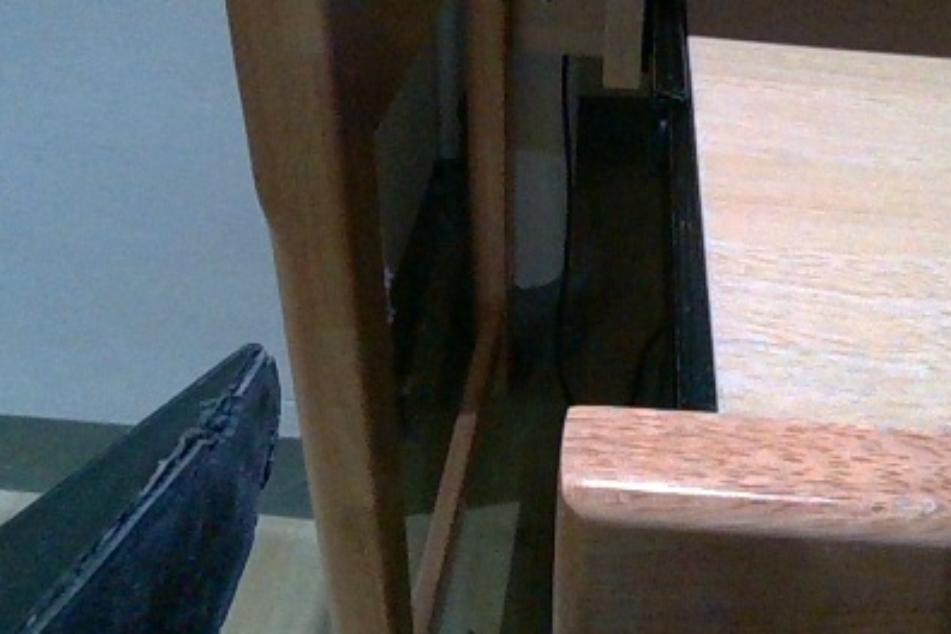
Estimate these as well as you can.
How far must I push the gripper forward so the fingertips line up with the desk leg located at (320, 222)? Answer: roughly 0.247 meters
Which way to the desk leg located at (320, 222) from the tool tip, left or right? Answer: left
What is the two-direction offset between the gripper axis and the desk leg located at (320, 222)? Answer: left: 0.108 meters, down: 0.133 meters
